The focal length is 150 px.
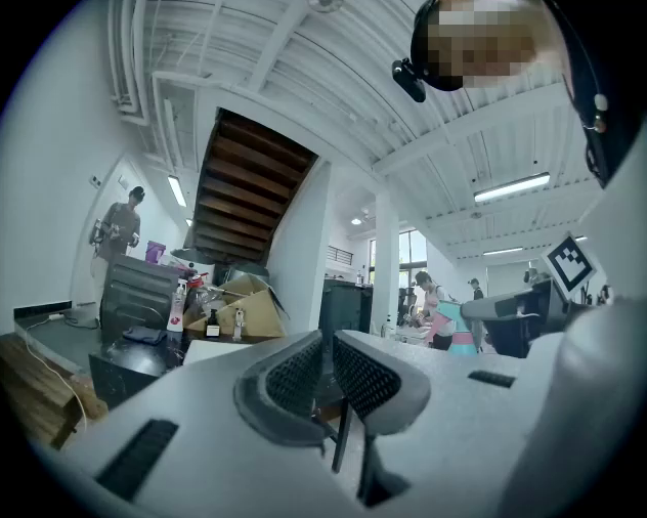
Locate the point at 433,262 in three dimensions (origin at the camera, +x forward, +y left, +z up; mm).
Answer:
(5834, -4732, -162)

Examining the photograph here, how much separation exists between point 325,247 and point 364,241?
6011mm

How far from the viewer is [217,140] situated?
1260mm

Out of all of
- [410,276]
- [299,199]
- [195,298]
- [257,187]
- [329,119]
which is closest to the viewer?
[195,298]

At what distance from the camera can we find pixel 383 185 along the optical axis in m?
1.889

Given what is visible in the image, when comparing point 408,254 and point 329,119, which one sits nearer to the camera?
point 329,119

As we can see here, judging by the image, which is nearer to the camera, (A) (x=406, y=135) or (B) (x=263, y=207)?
(A) (x=406, y=135)

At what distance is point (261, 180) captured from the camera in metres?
1.777

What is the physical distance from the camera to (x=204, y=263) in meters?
1.380

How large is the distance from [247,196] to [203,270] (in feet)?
3.652

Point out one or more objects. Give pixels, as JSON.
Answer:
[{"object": "bottle", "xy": [460, 330]}]

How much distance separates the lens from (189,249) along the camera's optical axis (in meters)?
1.281

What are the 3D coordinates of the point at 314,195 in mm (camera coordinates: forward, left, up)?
(1805, 106, 785)

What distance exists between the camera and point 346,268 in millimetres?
6810

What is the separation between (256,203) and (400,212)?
228.5cm

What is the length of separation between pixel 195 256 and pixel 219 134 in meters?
1.385

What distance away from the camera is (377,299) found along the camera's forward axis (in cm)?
171.5

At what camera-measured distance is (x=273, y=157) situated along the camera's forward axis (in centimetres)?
163.4
